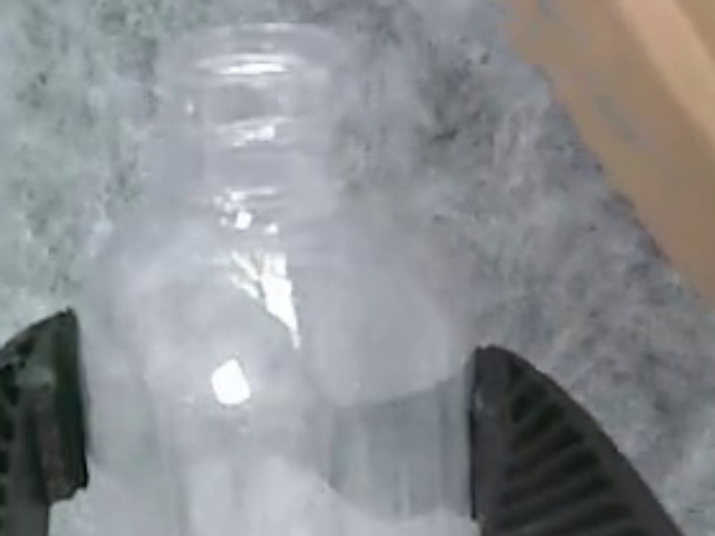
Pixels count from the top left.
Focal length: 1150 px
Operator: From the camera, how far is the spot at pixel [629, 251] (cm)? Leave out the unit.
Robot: 21
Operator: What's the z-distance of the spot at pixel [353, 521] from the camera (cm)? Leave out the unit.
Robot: 14
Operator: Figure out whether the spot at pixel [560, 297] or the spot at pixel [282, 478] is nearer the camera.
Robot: spot at pixel [282, 478]
